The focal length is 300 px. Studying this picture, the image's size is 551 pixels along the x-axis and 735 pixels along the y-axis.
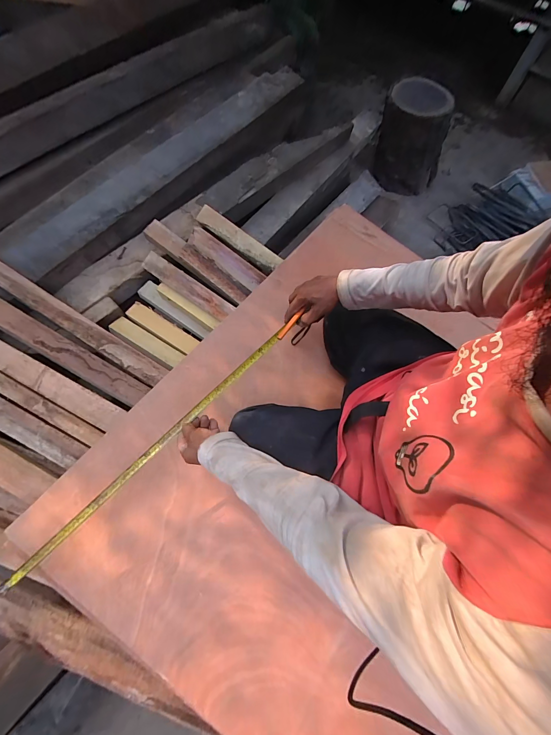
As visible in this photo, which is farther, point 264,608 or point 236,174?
point 236,174

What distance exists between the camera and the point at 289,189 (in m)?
1.15

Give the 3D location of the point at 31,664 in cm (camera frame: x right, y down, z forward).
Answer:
(-58.8, 71.5, 73.5)

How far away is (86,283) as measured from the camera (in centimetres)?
89.2

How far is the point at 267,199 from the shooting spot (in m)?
1.13

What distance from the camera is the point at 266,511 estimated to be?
1.378 ft

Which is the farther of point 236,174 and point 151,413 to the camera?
point 236,174

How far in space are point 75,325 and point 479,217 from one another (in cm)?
168.7

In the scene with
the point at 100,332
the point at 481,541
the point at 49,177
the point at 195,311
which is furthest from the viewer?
the point at 49,177

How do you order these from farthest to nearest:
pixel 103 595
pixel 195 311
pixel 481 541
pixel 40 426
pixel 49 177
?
1. pixel 49 177
2. pixel 195 311
3. pixel 40 426
4. pixel 103 595
5. pixel 481 541

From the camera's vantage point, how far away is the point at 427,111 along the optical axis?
4.333ft

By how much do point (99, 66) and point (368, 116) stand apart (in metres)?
1.05

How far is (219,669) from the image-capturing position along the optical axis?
562 millimetres

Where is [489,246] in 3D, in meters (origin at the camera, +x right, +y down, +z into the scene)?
(0.313, -0.177, 0.446)

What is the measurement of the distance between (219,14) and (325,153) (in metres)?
0.65

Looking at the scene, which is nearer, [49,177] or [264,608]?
[264,608]

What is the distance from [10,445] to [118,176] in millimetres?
798

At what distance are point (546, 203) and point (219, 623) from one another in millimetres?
2079

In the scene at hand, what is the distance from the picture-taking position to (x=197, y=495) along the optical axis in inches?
25.63

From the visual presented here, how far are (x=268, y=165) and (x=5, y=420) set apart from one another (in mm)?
1089

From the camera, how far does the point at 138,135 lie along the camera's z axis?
1096 mm

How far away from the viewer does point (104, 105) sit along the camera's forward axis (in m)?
1.08

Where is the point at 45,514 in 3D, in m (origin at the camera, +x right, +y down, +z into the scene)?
(-0.434, 0.278, 0.577)
